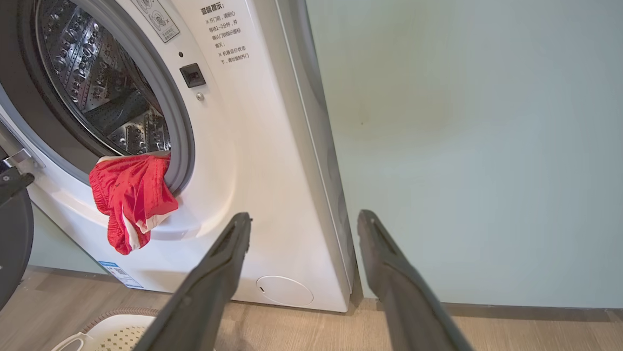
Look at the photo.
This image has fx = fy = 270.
Distance of the spot at pixel (67,175) from the lens? (in centimetres) Number only.
42.8
Based on this photo, what's the distance between the spot at pixel (20,184) and the spot at pixel (67,175)? (in centimetres) Number only.
7.1
camera to the spot at pixel (464,297) distance pls
(in centimetres) Number only.
39.4
What's the camera's distance to the spot at pixel (382,112)? (in centimetres) Number only.
23.7
